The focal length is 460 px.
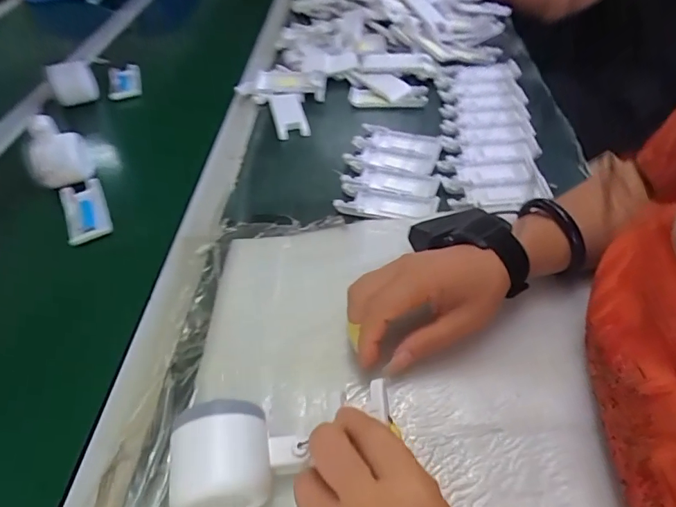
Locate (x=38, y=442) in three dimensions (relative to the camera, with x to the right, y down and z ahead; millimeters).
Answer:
(-447, 282, 689)

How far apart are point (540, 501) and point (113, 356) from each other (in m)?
0.620

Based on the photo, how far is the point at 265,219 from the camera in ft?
1.614

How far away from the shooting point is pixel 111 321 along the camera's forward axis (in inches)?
26.36

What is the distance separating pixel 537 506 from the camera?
11.21 inches

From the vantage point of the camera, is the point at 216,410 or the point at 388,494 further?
the point at 216,410

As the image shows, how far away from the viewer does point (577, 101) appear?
3.417 feet

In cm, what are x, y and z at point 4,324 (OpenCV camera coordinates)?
(-46.2, 9.8, 63.9)

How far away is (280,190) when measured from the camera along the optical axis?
0.526 metres

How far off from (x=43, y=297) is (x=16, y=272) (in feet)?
0.157

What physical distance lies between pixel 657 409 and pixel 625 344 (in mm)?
47

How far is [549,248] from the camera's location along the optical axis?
1.231 ft

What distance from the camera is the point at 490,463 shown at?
0.300 meters

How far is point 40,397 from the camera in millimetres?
683

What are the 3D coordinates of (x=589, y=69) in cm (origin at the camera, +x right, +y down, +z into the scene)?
(55.3, -40.4, 101.2)

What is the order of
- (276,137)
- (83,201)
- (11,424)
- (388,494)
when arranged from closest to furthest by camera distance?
(388,494), (83,201), (276,137), (11,424)

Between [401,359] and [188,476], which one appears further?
[401,359]

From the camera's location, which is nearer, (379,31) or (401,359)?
(401,359)

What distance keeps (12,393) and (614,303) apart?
0.769 m

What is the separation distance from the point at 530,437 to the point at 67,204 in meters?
0.519

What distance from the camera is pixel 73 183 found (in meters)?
0.555

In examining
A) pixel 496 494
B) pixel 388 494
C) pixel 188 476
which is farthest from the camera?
pixel 496 494

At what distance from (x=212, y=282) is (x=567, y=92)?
943 mm
